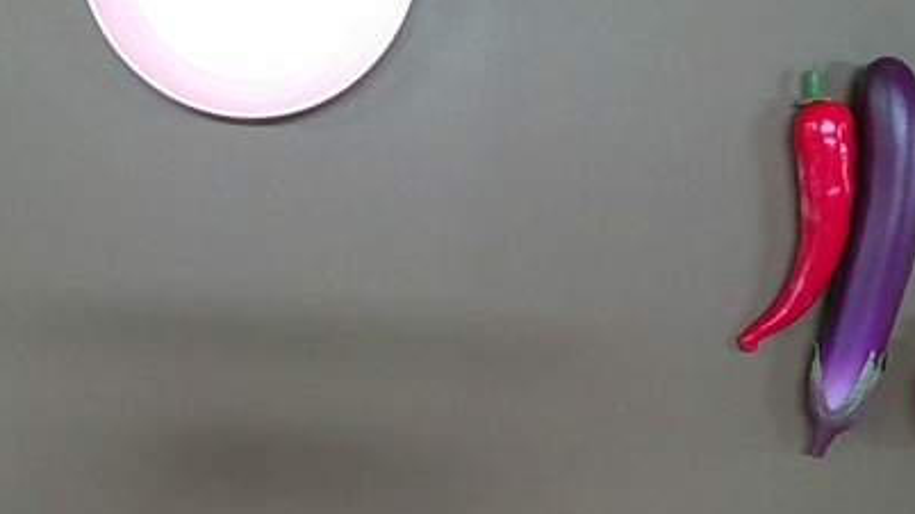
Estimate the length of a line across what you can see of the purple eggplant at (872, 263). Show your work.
Physical span ≈ 22.3 cm
Edges: (846, 428), (904, 64)
Apparent span = √((904 − 846)² + (428 − 64)²) = 369 px
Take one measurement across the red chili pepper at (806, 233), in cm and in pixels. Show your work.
Physical span ≈ 14.1 cm
Edges: (782, 330), (839, 103)
Apparent span = √((839 − 782)² + (330 − 103)²) = 234 px
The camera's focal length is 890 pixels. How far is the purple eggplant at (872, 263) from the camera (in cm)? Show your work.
Depth = focal length × physical span / apparent span = 890 × 22.3 / 369 = 53.8 cm
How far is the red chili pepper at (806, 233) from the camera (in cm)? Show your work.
Depth = focal length × physical span / apparent span = 890 × 14.1 / 234 = 53.6 cm
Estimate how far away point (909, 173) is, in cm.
51.2
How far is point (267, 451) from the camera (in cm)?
58.7
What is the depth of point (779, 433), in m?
0.583
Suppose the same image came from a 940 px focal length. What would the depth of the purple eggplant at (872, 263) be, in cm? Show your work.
Depth = focal length × physical span / apparent span = 940 × 22.3 / 369 = 56.8 cm
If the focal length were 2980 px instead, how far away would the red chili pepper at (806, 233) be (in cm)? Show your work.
Depth = focal length × physical span / apparent span = 2980 × 14.1 / 234 = 179.6 cm
